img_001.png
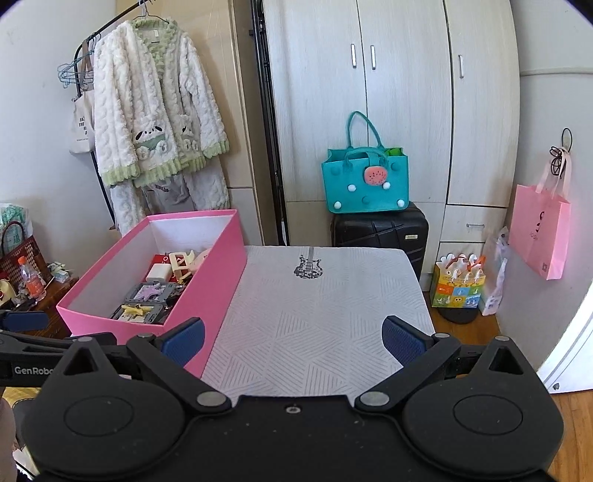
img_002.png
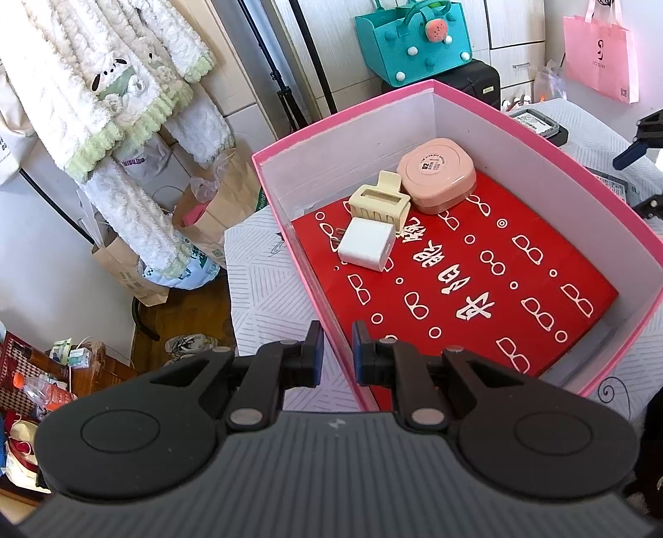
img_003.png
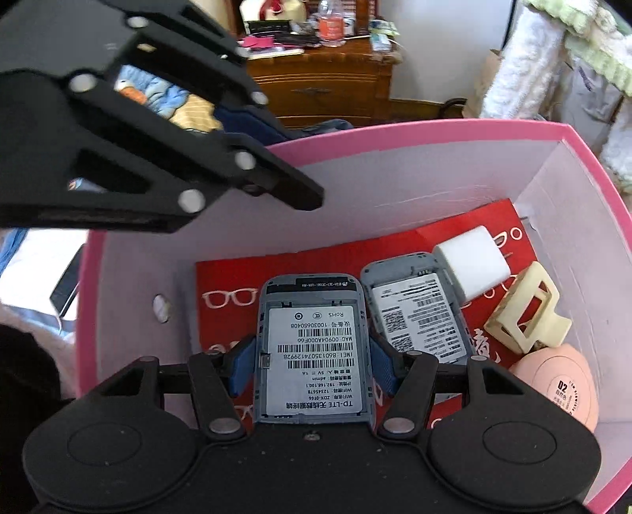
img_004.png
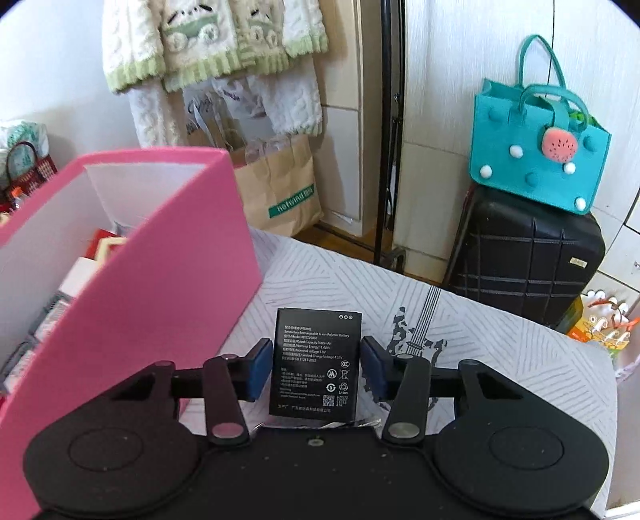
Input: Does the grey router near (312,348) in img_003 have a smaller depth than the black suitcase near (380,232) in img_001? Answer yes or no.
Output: yes
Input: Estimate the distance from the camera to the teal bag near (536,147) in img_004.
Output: around 40.8cm
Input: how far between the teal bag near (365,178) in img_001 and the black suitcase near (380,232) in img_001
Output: around 19.7cm
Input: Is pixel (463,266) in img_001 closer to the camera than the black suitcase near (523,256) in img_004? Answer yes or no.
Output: no
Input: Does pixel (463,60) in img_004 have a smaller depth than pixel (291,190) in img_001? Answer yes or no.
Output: yes
